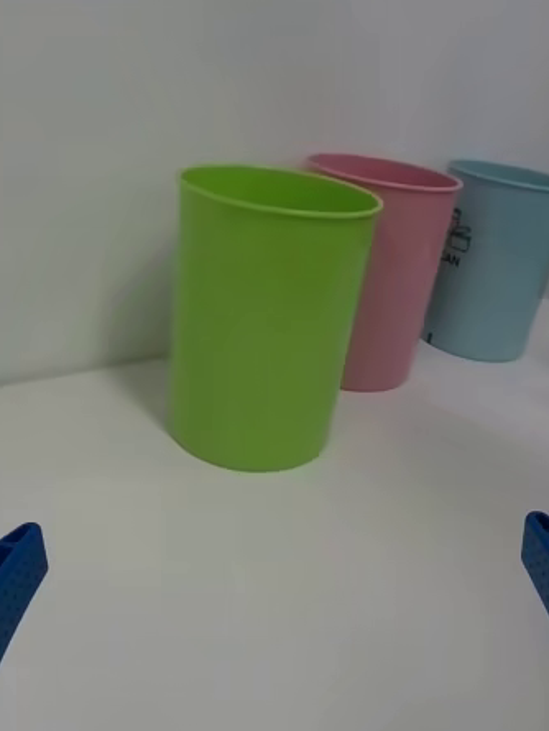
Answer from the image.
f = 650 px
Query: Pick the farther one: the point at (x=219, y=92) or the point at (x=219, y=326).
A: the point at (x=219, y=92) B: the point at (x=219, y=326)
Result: A
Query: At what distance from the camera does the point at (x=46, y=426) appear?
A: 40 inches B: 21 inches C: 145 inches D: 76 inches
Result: B
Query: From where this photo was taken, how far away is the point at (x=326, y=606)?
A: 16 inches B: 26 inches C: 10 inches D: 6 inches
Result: A
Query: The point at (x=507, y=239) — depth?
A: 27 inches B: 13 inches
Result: A
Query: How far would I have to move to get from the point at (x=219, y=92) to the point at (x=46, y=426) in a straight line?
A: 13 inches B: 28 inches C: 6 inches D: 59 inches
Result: A
